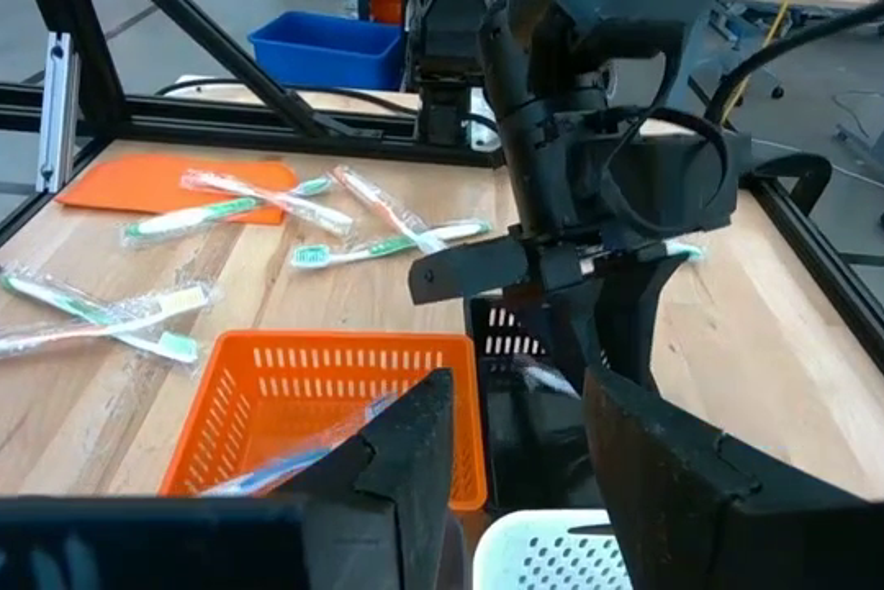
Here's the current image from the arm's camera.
<question>In the image, which vertical direction moves the gripper away from the white basket @ (531, 556)?</question>
<answer>Up.</answer>
<question>The toothbrush @ (311, 256): which way does the white basket @ (531, 556) have to move to get there, right or left?</question>
<answer>Left.</answer>
<question>Judging by depth from the camera, is the toothbrush @ (311, 256) closer or farther than the white basket @ (531, 556)?</question>
<answer>Farther.</answer>
<question>In the frame, which way do you look from the toothbrush @ (311, 256) to find the white basket @ (531, 556): down or up?</question>
<answer>Down.</answer>
<question>the move from the black basket @ (537, 461) to the toothbrush @ (311, 256) in camera left/right, up/down, forward/back? Use metres.</question>
<answer>0.177 m to the left, then 0.138 m up, then 0.120 m forward.</answer>
